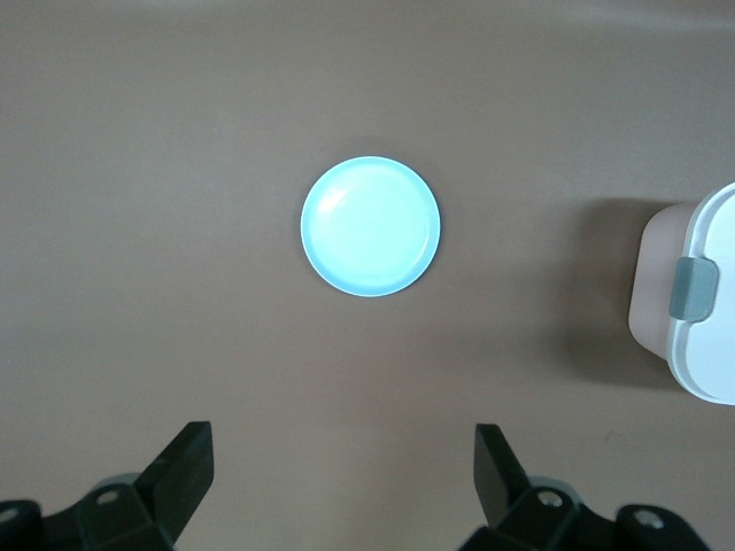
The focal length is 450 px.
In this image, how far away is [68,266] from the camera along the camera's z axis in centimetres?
63.7

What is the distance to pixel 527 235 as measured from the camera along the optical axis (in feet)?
1.984

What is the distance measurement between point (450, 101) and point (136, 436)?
26.14 inches

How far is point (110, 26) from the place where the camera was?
23.36 inches

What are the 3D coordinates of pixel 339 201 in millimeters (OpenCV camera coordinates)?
(-43, -106, 600)

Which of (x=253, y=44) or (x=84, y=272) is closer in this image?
(x=253, y=44)

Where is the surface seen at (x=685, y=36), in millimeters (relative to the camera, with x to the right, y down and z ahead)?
(401, -312, 565)

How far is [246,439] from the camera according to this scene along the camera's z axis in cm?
65.9

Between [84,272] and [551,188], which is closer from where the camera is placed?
[551,188]

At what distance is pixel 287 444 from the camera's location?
657mm

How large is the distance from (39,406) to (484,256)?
2.279ft

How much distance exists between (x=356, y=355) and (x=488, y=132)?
354 mm

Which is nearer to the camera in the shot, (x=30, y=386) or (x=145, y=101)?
(x=145, y=101)

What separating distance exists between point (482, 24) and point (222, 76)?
0.351 metres

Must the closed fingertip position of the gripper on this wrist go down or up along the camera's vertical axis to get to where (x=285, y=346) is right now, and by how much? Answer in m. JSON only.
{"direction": "down", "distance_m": 0.032}

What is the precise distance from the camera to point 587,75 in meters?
0.575

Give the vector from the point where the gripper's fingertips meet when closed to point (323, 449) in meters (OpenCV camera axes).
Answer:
(-0.060, 0.187, 0.491)

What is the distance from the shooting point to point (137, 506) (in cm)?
10.1

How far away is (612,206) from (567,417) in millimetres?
302

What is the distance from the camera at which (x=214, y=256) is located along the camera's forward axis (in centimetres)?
62.6

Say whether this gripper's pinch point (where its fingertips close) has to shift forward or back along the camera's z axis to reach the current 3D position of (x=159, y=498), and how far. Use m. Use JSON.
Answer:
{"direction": "back", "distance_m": 0.049}

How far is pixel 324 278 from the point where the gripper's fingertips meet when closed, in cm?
44.9

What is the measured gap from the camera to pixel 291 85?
59.3 centimetres

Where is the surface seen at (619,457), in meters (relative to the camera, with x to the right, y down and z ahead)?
(0.359, 0.256, 0.639)

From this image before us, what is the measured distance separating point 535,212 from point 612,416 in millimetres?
312
